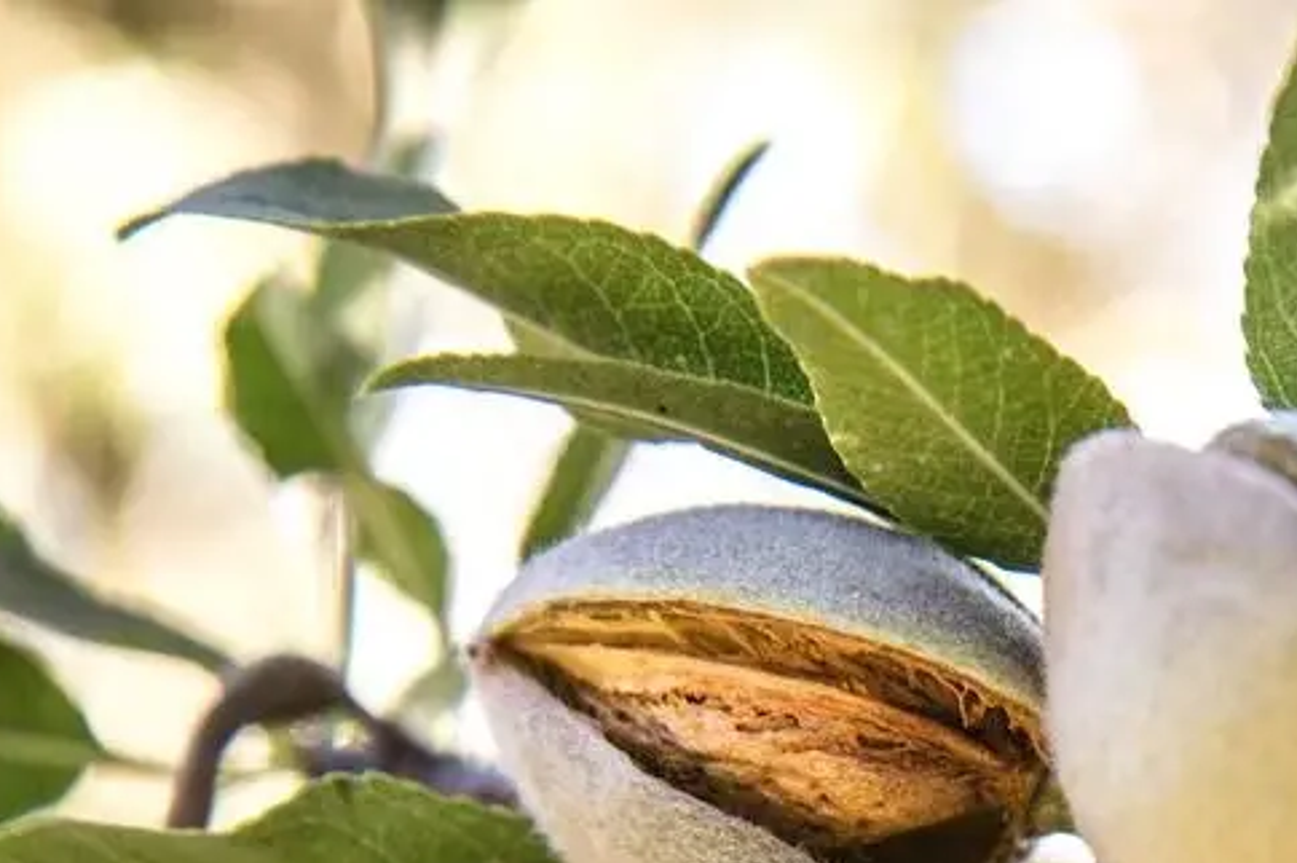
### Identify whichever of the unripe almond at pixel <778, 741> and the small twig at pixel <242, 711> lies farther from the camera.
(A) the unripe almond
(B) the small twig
(B)

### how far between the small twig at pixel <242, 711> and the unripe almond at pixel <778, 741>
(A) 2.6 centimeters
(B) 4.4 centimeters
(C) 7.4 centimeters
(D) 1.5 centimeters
(C)

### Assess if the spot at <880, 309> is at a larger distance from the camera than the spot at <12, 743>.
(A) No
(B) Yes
(A)

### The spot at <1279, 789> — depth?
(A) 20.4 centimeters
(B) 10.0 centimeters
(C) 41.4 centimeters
(A)

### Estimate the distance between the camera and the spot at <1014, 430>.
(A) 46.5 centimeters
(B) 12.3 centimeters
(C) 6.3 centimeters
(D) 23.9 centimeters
(D)

